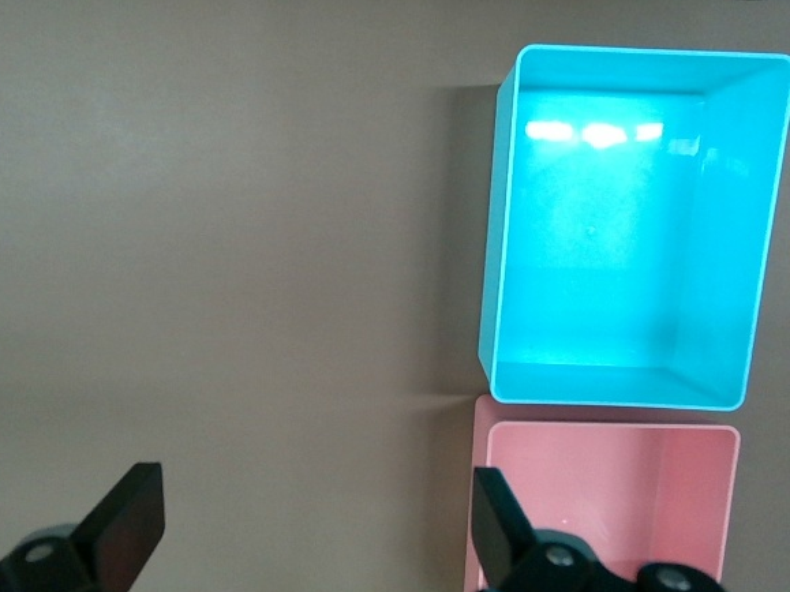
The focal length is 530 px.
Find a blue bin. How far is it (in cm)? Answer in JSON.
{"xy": [636, 157], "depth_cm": 55.9}
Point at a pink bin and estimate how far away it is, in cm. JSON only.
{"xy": [640, 489], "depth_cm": 60.2}
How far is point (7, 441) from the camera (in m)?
0.60
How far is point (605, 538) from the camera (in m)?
0.61
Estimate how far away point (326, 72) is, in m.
0.55
